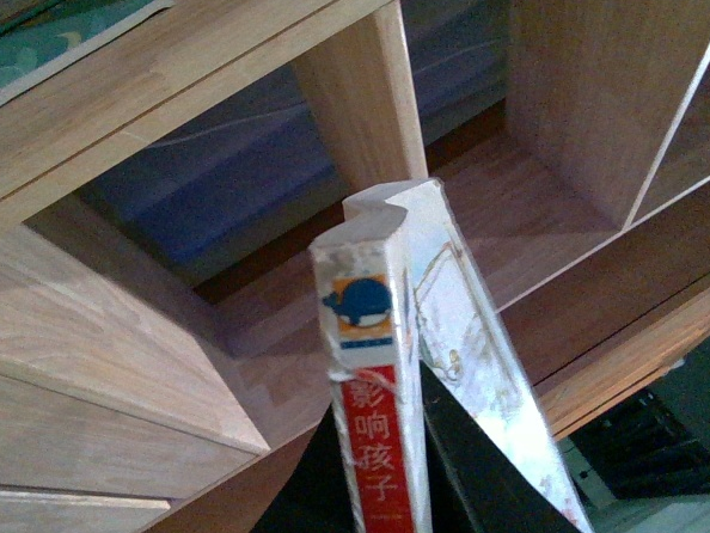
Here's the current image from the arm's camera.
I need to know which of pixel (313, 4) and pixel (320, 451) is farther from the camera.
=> pixel (313, 4)
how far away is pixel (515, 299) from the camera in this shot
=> 74.5 cm
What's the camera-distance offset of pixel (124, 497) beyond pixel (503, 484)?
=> 52.8 cm
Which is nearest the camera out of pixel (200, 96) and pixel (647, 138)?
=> pixel (200, 96)
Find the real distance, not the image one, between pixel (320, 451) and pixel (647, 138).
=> 68.3 cm
